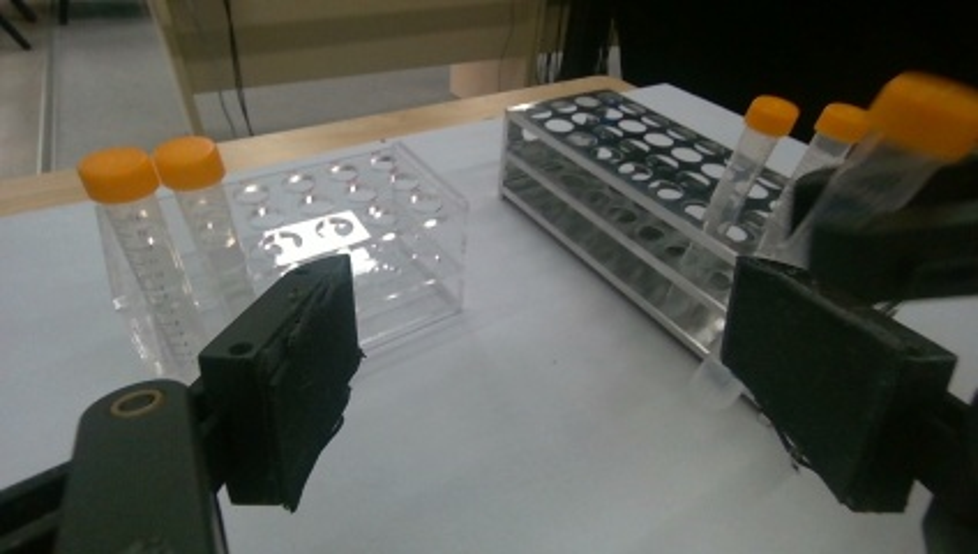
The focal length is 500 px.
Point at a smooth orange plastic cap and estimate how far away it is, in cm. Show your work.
Pixel: (771, 111)
Opposite edges: (751, 107), (794, 124)
Apparent size = sqrt((794 - 751)^2 + (124 - 107)^2) = 46 px
Physical size: about 2.0 cm
Distance = focal length * physical size / apparent size = 500 * 2.0 / 46 = 21.7 cm
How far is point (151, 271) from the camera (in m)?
0.186
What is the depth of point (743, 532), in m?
0.210
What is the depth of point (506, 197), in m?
0.395
